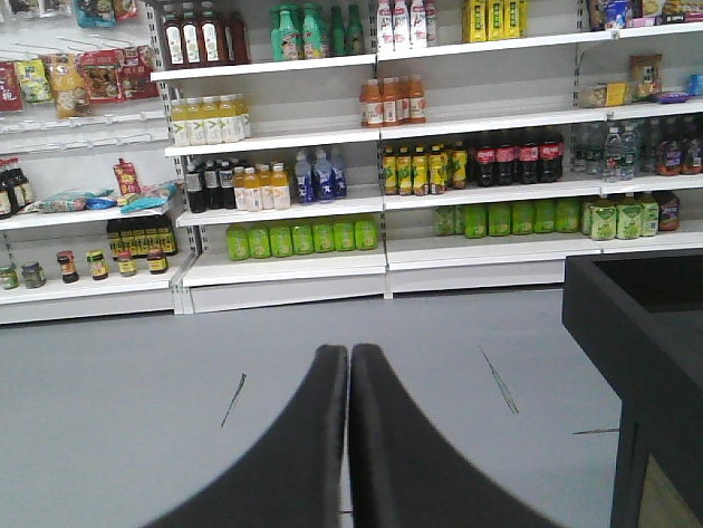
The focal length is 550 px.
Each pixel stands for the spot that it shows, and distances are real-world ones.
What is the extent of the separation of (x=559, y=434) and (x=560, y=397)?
0.17m

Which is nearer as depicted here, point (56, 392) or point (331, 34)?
point (56, 392)

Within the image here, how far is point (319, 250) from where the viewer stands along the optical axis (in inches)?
97.48

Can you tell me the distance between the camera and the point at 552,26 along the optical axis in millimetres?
2211

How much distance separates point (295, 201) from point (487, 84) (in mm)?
961

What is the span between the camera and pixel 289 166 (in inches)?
93.99

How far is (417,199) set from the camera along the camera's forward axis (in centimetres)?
223.9

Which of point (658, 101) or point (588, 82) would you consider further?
point (588, 82)

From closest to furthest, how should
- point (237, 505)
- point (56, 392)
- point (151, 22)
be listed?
point (237, 505), point (56, 392), point (151, 22)

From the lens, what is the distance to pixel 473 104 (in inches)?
93.86

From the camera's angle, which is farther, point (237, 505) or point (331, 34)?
point (331, 34)

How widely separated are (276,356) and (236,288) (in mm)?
487

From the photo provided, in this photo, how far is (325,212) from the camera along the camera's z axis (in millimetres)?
2265

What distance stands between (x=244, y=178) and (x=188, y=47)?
532 millimetres

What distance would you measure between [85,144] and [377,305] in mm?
1544

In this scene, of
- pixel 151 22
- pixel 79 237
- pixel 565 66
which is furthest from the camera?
pixel 79 237

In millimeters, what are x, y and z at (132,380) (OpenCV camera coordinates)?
(-770, 408, 1961)

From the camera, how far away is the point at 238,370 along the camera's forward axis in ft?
6.44

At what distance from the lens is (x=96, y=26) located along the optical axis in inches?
91.68

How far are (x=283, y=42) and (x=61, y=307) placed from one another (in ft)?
4.82

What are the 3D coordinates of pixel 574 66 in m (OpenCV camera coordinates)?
(0.967, -0.861, 2.403)

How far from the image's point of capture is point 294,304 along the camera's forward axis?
2.43 meters

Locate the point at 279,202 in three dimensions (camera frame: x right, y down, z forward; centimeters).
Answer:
(-30.1, -25.5, 228.7)
